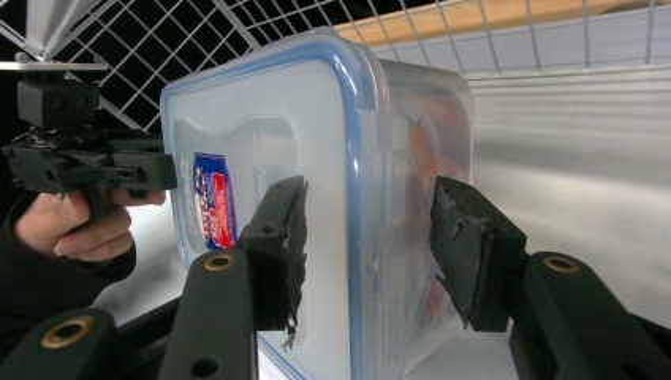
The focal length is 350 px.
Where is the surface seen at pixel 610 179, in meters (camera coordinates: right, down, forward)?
(0.126, -0.005, 0.156)

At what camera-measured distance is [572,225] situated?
154 millimetres

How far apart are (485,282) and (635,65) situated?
0.627 feet

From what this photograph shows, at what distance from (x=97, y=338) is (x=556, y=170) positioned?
194 mm

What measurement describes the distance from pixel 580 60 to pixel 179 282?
0.358m

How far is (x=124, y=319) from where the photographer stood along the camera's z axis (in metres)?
0.338

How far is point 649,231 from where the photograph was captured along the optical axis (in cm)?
13.7

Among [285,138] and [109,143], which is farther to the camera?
[109,143]

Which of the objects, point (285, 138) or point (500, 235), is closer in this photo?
point (500, 235)

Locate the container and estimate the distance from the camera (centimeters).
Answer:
(348, 159), 8.3 centimeters

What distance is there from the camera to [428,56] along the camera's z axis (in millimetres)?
282

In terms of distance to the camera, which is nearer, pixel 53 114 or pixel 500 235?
pixel 500 235

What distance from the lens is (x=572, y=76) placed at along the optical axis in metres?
0.201

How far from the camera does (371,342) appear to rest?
0.089 metres

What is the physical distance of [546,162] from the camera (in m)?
0.178

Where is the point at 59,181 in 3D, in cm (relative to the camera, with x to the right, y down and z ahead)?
(-17.3, -0.5, 21.5)

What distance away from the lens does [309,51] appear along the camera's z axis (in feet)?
0.298
